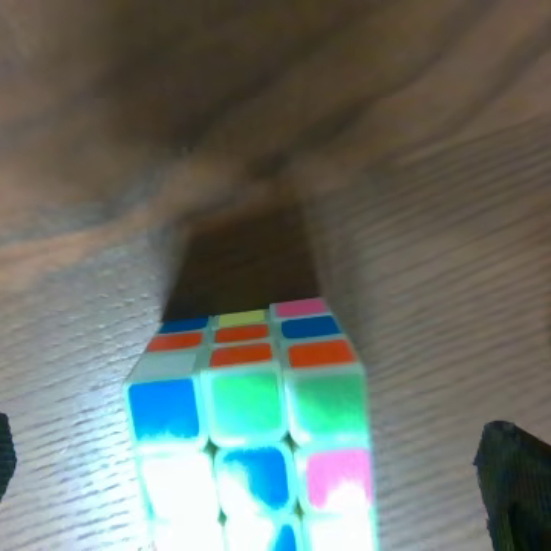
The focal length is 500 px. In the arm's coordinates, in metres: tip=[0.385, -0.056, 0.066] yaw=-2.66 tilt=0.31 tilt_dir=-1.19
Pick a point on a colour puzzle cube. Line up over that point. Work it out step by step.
Colour puzzle cube: at (247, 387)
Going straight down, the gripper lands at: (237, 413)
Gap right in the picture: about 0.002 m
Gap up in the picture: about 0.007 m
Picture right, in the arm's axes = (cos(yaw), sin(yaw)) = (cos(-2.66), sin(-2.66)) = (-0.886, -0.463)
Picture up, in the arm's axes = (-sin(yaw), cos(yaw)) = (0.463, -0.886)
Move = gap right * picture right + gap up * picture up = 0.002 * (-0.886, -0.463) + 0.007 * (0.463, -0.886) = (0.001, -0.007) m
New position = tip + move = (0.385, -0.056) + (0.001, -0.007) = (0.386, -0.063) m
Distance to move = sqrt(0.001^2 + (-0.007)^2) = 0.007 m
Lined up before the move (within 0.02 m)? 0.007 < 0.02, so yes
